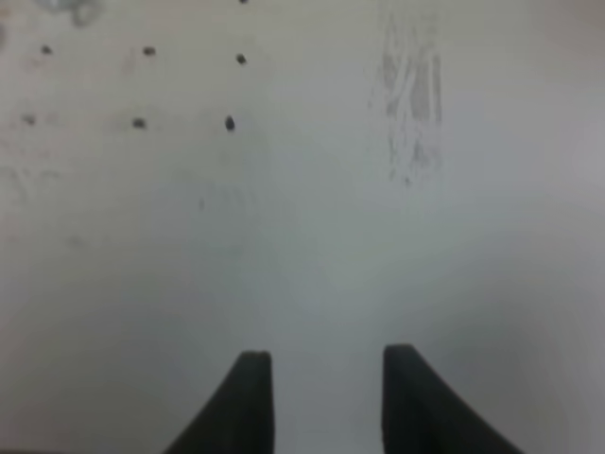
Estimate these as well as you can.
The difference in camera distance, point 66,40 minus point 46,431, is 13.8 centimeters.
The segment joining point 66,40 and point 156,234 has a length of 20.1 centimeters.
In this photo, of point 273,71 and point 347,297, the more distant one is point 273,71.
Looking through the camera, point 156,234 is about 39.6 centimeters away.
